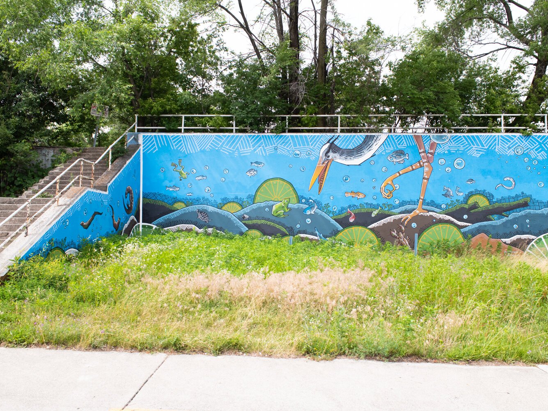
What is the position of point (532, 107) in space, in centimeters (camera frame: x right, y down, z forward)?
(964, -366, 1384)

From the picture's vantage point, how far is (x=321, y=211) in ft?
45.3

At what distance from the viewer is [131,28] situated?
12.9 m

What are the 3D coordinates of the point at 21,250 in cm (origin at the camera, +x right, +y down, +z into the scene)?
(-517, 93, 783)

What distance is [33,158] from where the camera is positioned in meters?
14.1

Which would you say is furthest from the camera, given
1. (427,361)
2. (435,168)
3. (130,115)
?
(130,115)

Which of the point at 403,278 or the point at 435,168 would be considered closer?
the point at 403,278

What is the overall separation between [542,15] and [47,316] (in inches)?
711

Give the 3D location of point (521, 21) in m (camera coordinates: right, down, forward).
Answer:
(9.65, -7.14, 14.49)

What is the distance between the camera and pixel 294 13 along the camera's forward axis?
15.4 meters

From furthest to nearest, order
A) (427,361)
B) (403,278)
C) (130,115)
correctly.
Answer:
(130,115) > (403,278) > (427,361)

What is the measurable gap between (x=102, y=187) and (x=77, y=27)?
549 centimetres

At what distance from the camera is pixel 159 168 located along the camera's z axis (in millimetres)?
14255

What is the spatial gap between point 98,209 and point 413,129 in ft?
36.7

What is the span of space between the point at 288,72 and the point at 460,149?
7.15 meters

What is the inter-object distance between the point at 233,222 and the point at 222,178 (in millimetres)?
1709

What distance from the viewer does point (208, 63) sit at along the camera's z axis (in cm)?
1577

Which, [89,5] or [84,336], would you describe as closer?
[84,336]

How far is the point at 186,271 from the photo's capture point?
7977mm

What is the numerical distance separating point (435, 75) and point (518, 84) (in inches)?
152

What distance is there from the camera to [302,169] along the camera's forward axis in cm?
1390

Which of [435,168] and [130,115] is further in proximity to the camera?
[130,115]

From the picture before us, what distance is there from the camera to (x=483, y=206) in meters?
13.4
